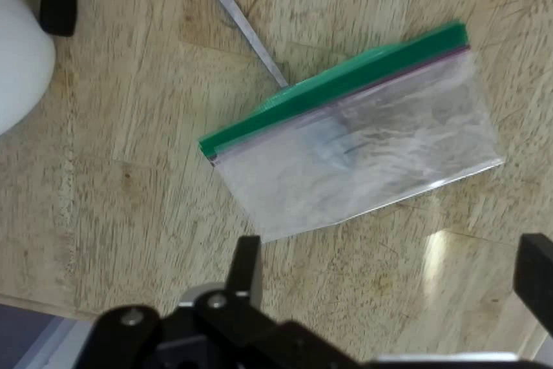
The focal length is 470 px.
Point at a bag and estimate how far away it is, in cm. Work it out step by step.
Location: (375, 158)
Edge pixels: (224, 182), (479, 91)
Apparent size = √((479 − 224)² + (182 − 91)²) = 271 px
Actual size ≈ 16.6 cm
Distance from the camera = focal length × actual size ÷ apparent size = 470 × 16.6 ÷ 271 = 28.8 cm
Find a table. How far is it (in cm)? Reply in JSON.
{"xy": [135, 218], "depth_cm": 33.9}
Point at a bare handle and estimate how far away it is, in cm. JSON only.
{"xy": [241, 24], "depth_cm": 27.2}
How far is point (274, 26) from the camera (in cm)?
27.4
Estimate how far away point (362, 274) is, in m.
0.343
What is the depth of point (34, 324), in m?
0.623
